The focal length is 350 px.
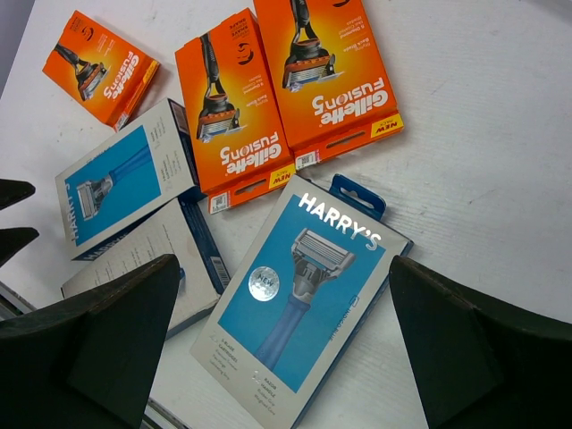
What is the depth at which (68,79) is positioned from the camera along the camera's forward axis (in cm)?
46.7

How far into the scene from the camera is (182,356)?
0.359 m

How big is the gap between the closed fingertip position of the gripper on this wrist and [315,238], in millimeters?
138

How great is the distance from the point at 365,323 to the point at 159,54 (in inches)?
15.58

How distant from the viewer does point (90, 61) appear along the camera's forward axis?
45.4cm

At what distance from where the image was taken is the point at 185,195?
354mm

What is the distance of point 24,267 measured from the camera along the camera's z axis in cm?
48.8

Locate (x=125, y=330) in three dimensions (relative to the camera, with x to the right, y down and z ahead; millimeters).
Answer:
(-46, 34, 102)

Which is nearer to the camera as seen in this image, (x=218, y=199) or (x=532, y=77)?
(x=532, y=77)

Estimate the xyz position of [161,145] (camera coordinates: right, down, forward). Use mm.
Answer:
(-129, -72, 370)

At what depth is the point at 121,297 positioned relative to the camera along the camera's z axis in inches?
3.91

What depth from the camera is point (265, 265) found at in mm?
298

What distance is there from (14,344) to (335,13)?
0.343 metres

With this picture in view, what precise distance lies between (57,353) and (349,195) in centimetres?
24.9

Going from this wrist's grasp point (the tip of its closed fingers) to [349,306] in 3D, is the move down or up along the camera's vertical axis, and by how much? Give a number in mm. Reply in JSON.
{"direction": "down", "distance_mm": 51}

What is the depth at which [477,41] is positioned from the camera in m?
0.289

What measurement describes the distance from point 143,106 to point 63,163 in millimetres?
152

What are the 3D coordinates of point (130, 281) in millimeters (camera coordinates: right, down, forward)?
(-49, 21, 110)

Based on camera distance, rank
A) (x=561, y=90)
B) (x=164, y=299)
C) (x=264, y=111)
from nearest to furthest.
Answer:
1. (x=164, y=299)
2. (x=561, y=90)
3. (x=264, y=111)

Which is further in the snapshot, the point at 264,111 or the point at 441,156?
the point at 264,111

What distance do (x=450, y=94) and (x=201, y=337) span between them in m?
0.301

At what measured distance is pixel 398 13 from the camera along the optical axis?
0.321 m

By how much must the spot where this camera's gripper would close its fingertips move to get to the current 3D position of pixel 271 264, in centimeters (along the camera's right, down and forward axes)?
(-0.8, 2.5, 14.7)

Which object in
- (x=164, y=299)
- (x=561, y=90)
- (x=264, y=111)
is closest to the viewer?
(x=164, y=299)

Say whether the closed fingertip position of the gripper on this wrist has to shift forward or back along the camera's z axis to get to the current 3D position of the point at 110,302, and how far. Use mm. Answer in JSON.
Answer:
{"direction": "back", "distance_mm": 56}

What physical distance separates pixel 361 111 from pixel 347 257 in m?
0.124

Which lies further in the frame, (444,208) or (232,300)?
(232,300)
